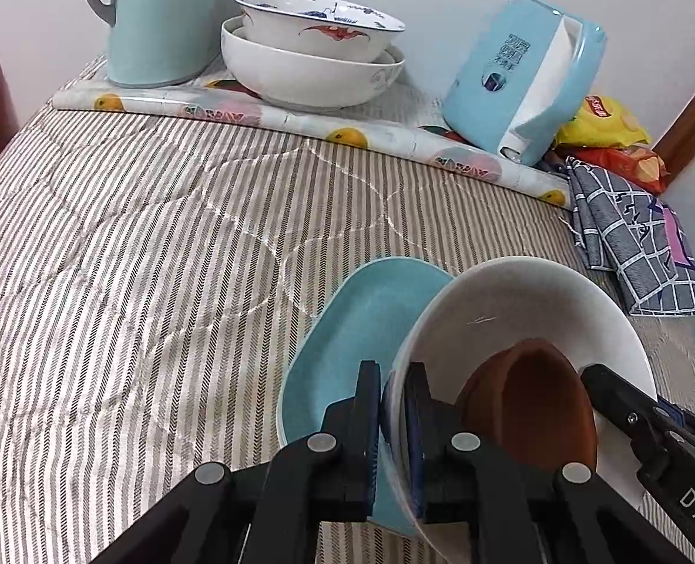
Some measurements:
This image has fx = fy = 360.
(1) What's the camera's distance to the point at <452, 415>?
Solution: Roughly 8.6 cm from the viewpoint.
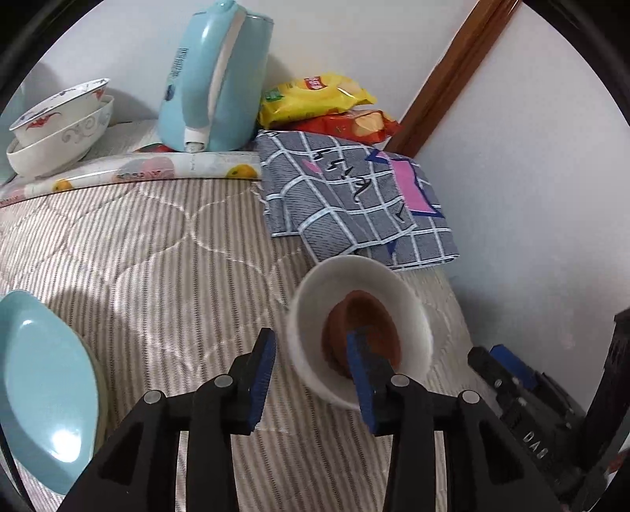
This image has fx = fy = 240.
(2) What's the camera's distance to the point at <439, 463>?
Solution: Roughly 17.7 cm from the viewpoint.
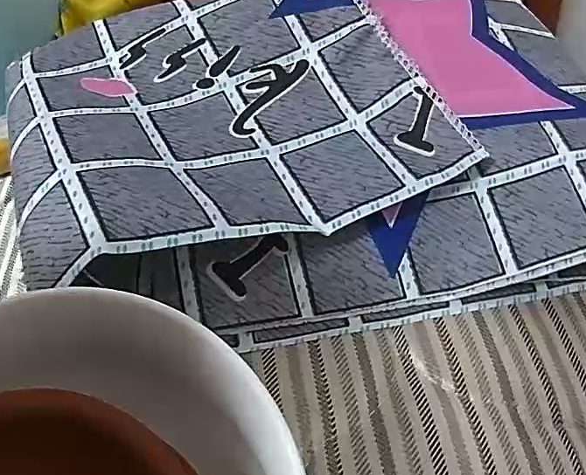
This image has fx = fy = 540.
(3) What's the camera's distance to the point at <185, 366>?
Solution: Roughly 12.1 cm from the viewpoint.
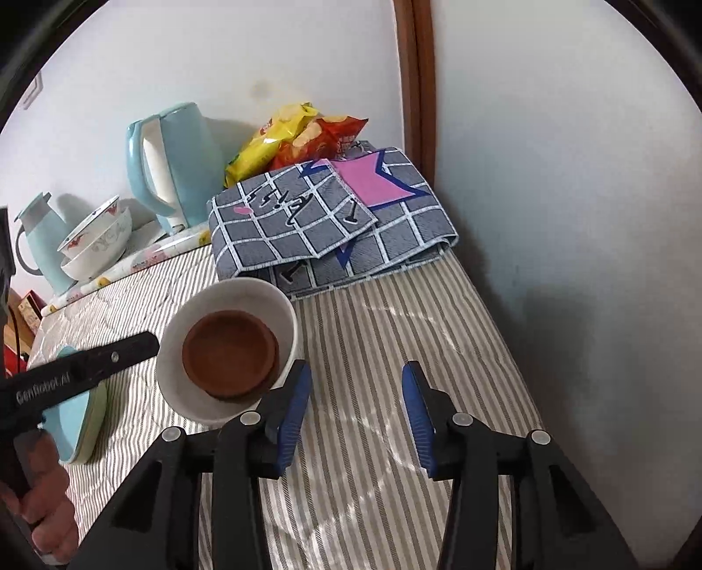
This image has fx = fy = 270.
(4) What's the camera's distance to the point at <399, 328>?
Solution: Roughly 23.8 cm from the viewpoint.
